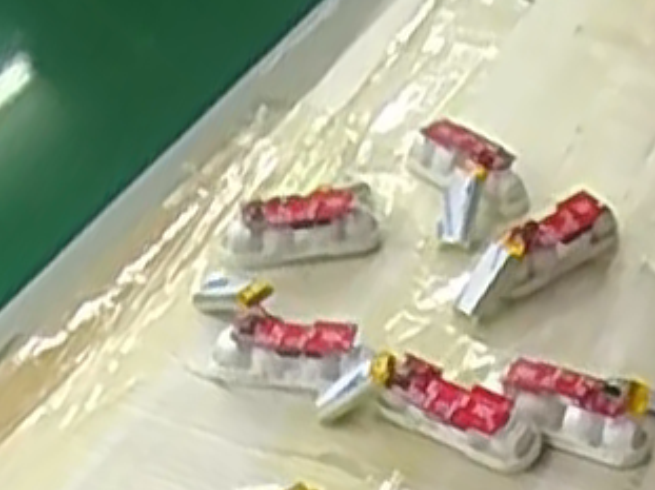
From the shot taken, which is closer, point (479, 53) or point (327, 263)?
point (327, 263)

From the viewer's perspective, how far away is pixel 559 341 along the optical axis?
546 millimetres

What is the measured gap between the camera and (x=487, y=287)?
1.845 ft

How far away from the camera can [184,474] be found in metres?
0.500

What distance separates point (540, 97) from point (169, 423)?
25.8cm

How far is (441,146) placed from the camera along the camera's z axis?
0.627m

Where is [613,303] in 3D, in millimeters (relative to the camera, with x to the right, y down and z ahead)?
(109, 22, 557)

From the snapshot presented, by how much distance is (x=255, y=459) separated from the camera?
0.501 meters

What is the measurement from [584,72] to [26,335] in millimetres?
294

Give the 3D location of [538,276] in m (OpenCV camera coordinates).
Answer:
(0.081, 0.012, 0.564)

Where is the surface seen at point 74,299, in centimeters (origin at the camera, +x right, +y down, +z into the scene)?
(-9.6, 2.1, 57.6)

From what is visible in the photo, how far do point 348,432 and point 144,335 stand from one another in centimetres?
9.5

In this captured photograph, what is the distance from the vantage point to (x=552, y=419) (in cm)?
49.5

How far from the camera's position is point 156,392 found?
53.5 centimetres

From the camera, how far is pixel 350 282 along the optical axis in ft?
1.923

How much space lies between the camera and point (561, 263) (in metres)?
0.567

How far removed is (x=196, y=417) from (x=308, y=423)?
40mm

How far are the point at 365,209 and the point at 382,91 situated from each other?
0.106m

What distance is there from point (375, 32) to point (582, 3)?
0.110 m
